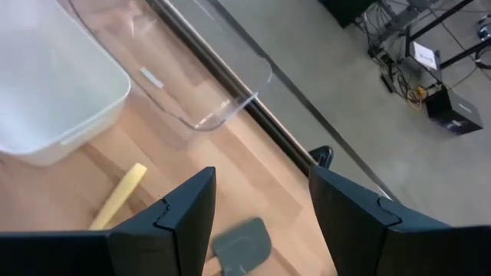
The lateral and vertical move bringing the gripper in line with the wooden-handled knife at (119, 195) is 16.5 cm left and 12.0 cm down.
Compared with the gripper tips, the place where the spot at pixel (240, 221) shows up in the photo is lower.
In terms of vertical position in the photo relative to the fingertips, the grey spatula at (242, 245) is further down.
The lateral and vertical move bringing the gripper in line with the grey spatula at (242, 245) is 1.5 cm left and 21.7 cm down.
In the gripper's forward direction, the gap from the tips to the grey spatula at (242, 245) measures 18.4 cm.
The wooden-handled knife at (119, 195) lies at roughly 30.6 cm from the camera.
